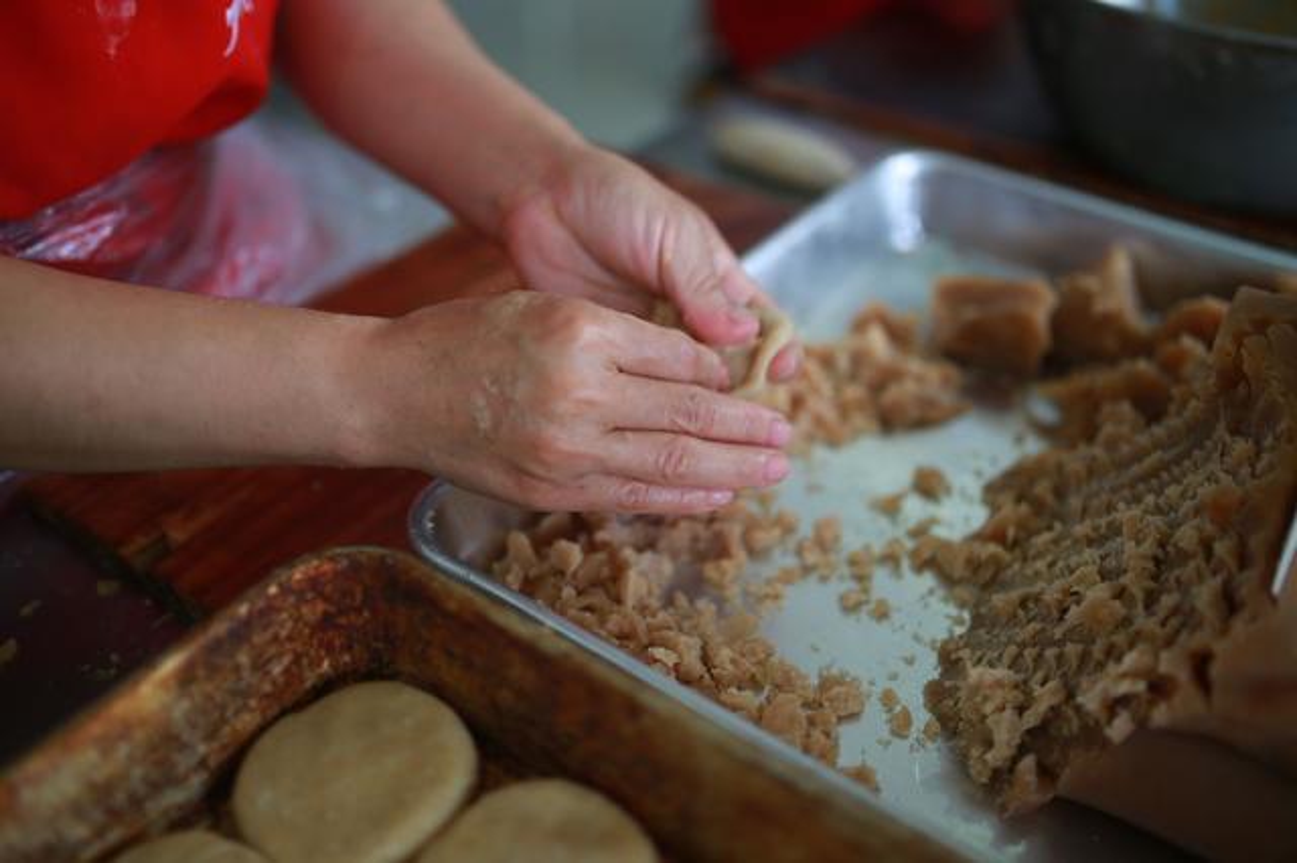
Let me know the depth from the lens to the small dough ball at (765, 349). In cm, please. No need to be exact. 72
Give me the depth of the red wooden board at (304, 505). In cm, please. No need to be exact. 74
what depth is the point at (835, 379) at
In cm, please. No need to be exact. 83
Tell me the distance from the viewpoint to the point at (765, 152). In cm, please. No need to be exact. 99
